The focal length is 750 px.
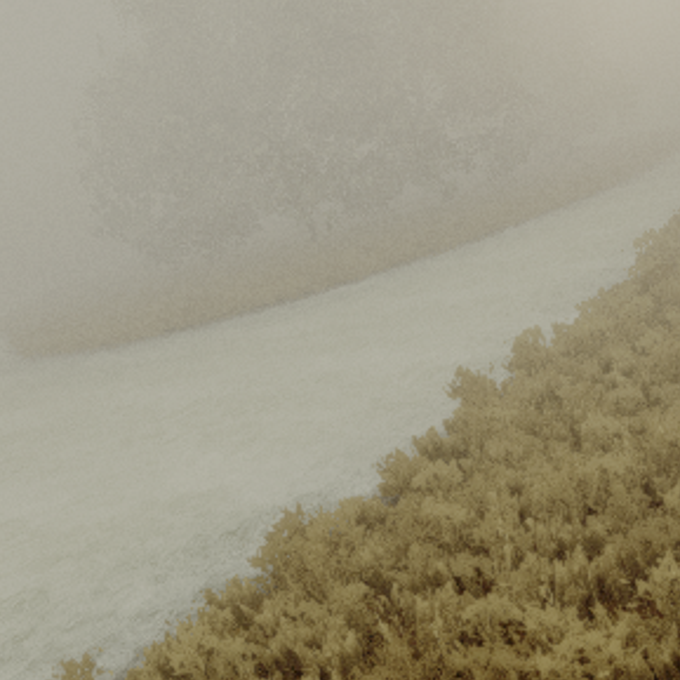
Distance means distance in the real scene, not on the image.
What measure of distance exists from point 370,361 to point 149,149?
26.4 m

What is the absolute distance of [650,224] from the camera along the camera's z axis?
21855 millimetres

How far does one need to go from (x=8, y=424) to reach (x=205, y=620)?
50.9ft

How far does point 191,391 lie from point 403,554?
1200 cm

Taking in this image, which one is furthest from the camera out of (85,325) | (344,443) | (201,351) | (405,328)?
(85,325)

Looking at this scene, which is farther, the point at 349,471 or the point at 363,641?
the point at 349,471

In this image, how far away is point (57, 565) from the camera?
9963 mm

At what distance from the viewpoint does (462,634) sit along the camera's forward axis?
525 centimetres

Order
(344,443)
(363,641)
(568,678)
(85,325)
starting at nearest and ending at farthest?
(568,678)
(363,641)
(344,443)
(85,325)

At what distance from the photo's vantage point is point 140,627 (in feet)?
24.0

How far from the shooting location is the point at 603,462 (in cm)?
644

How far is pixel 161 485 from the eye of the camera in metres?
12.0

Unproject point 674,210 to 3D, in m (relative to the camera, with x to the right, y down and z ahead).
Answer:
(10.23, -3.83, 23.06)

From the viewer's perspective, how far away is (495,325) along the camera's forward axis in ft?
51.4

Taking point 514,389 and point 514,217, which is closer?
point 514,389

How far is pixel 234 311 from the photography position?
85.9ft

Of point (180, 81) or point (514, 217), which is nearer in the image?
point (514, 217)

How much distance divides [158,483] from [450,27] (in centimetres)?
2808

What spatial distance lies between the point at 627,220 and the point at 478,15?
1548 cm
